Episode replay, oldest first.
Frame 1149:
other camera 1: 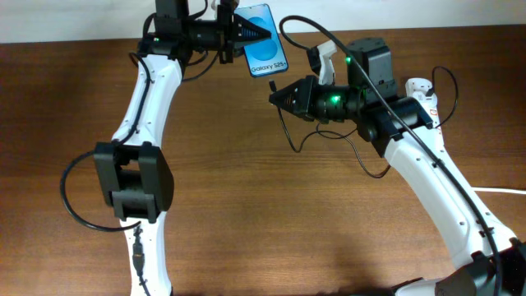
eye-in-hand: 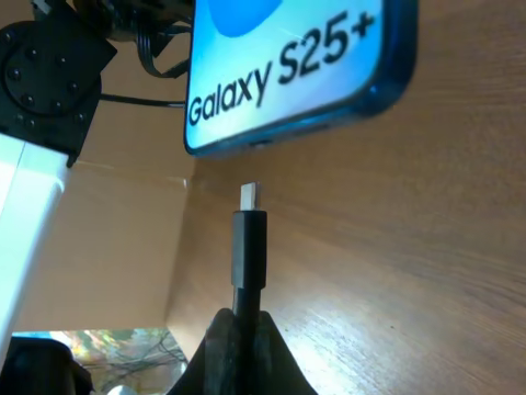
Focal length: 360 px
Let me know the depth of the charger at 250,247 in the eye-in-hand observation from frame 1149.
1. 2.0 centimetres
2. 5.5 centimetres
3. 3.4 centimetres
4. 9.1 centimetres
4
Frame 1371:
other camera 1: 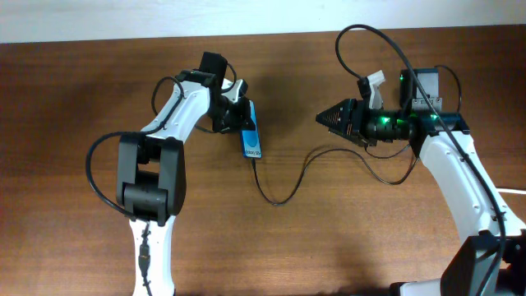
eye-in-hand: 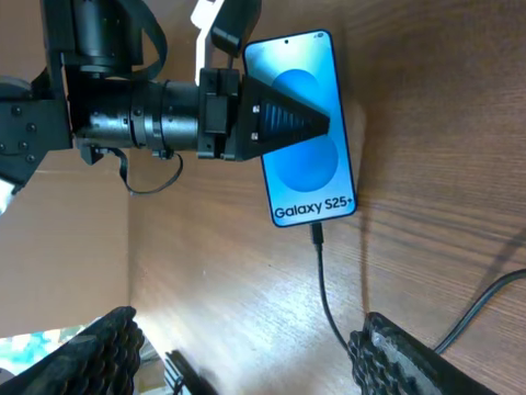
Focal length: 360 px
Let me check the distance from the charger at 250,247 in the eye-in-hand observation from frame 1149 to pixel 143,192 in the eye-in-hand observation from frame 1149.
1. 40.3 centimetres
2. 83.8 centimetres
2
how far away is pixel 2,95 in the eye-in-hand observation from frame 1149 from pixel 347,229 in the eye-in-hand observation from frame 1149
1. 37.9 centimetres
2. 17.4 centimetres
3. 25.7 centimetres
1
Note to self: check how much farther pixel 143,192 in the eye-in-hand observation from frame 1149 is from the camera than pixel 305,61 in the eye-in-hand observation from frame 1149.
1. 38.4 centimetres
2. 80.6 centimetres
2
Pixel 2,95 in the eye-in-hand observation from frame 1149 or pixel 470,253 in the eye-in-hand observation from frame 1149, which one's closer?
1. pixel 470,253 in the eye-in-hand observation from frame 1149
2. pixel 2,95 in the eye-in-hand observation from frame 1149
2
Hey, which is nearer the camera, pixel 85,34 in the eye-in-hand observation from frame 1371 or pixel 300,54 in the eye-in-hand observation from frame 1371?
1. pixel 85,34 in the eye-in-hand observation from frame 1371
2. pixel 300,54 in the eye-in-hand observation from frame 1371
1
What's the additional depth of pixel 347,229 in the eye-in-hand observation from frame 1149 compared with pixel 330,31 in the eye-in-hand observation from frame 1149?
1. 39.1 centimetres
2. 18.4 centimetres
1
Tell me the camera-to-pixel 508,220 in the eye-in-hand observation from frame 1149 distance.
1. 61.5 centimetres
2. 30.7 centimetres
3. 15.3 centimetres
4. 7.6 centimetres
2
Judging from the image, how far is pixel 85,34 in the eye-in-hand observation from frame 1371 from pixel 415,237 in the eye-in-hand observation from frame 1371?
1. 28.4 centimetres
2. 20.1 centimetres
1
